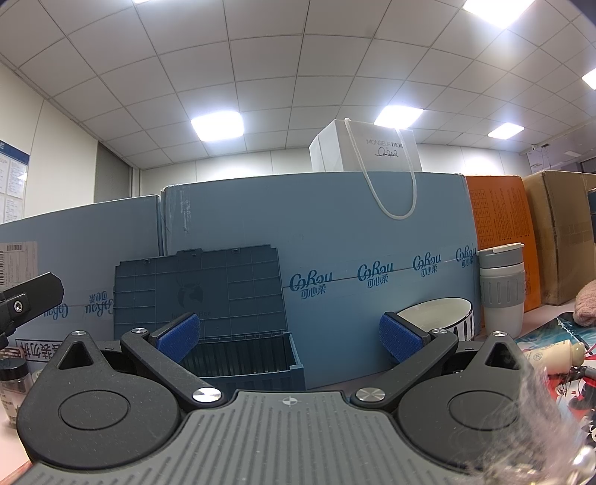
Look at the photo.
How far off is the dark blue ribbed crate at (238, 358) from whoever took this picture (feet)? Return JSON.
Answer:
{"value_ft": 0.9}
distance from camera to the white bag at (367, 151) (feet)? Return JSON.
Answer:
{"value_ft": 1.2}
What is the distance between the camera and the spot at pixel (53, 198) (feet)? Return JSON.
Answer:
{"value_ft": 6.2}
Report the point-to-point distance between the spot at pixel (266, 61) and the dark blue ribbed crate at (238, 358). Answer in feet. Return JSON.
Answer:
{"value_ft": 8.0}
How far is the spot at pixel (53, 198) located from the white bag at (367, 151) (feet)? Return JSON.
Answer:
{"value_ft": 9.2}
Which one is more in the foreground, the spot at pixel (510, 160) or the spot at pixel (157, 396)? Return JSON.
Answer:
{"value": "spot at pixel (157, 396)"}
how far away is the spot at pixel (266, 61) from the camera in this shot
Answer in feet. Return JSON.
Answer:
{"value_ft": 6.6}
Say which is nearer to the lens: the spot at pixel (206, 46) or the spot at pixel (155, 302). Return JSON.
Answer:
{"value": "spot at pixel (155, 302)"}
